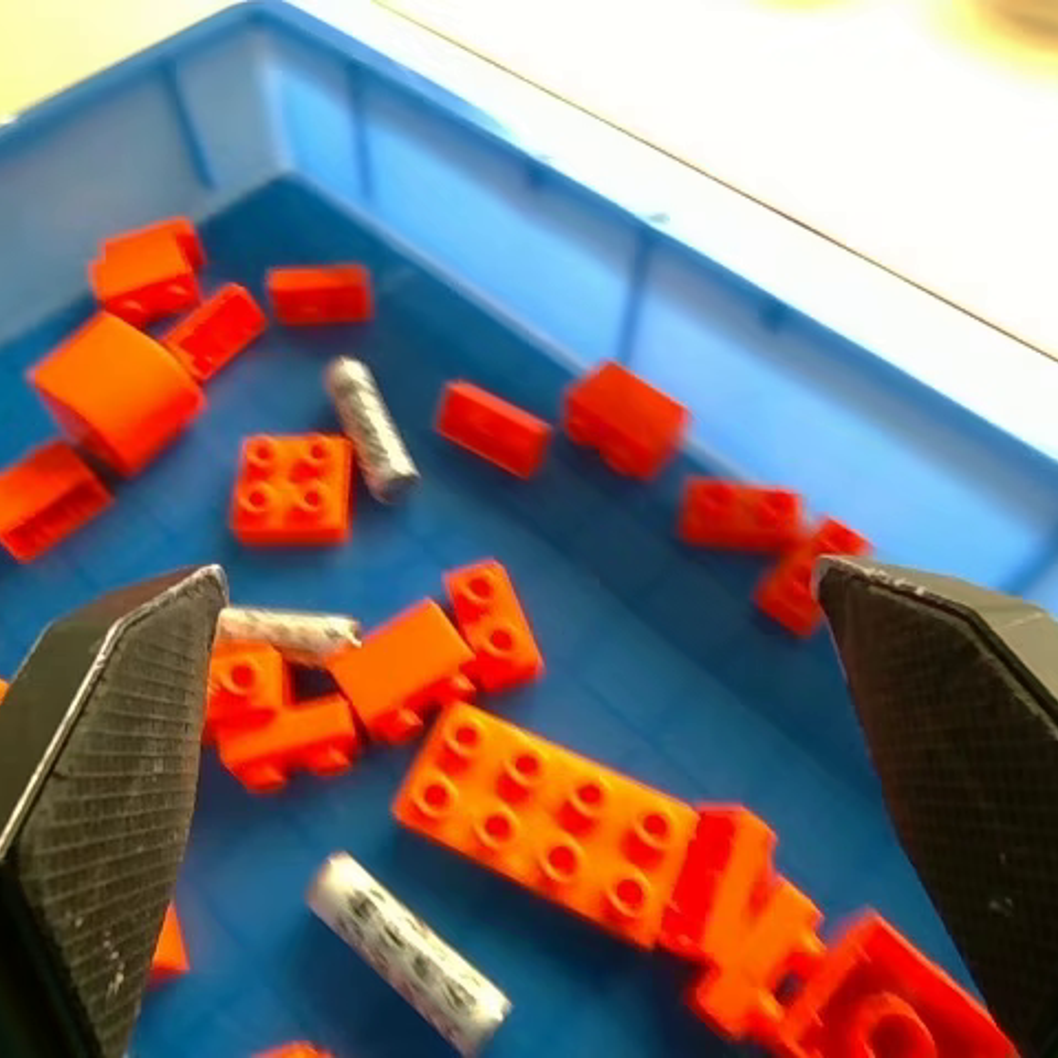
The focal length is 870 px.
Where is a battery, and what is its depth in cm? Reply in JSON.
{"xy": [382, 931], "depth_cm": 17.3}
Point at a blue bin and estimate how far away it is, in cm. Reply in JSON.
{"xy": [265, 122], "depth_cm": 30.1}
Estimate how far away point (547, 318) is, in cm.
25.6
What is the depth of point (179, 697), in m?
0.09
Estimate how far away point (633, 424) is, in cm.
23.3
